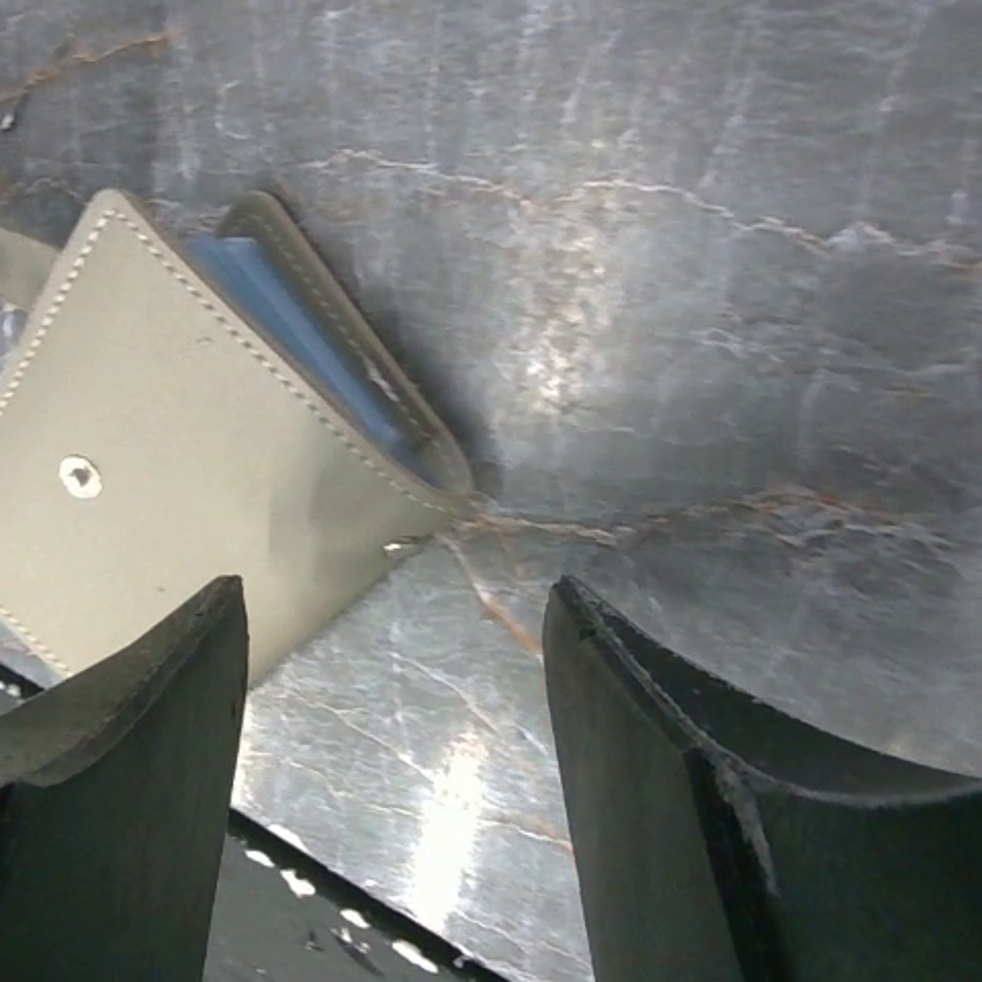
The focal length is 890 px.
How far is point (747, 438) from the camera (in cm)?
13.6
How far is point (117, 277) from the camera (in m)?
0.151
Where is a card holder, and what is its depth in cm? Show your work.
Pixel: (183, 459)
Endpoints: (41, 292), (314, 632)
Apparent span = √((314 - 41)² + (632 - 292)²) = 436 px
Real span ≈ 8.0 cm
Distance from the camera = focal length · real span / apparent span = 890 · 8.0 / 436 = 16.3 cm
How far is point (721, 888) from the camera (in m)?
0.067
